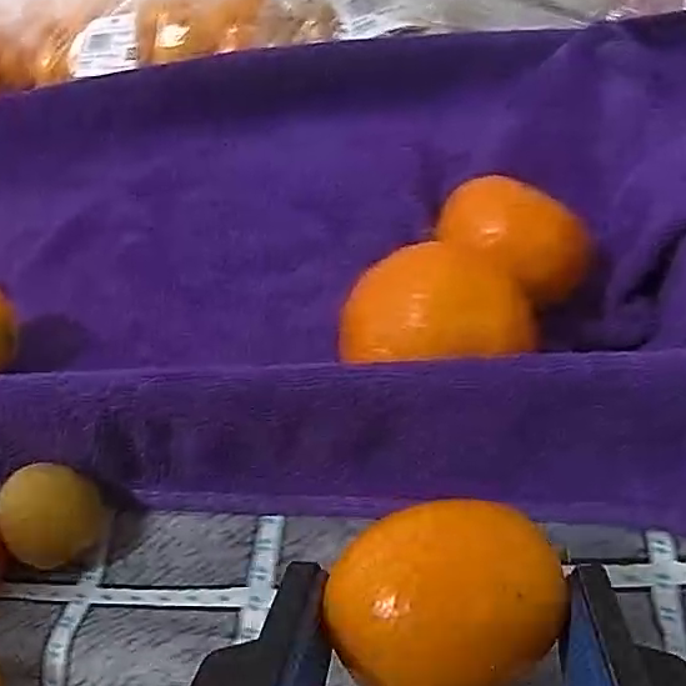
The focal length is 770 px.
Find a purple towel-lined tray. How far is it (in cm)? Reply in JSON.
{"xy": [178, 231], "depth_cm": 25.6}
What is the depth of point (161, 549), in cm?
16.6
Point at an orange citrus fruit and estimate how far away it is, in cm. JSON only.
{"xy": [496, 215], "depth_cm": 18.8}
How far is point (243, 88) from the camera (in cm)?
30.4
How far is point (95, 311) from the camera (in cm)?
22.5
